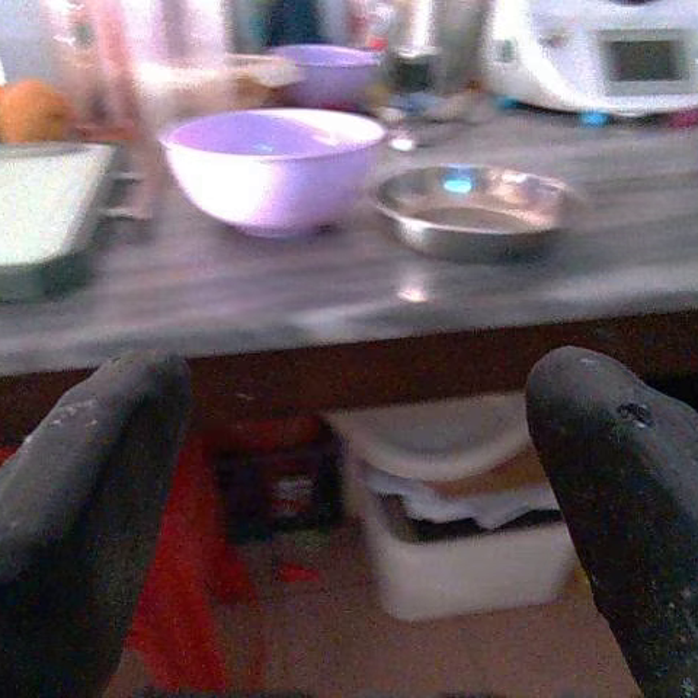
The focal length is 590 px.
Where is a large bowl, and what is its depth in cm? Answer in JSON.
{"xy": [272, 163], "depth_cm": 31.1}
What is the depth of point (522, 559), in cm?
83.3
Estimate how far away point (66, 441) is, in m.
0.07
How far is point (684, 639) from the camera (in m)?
0.06
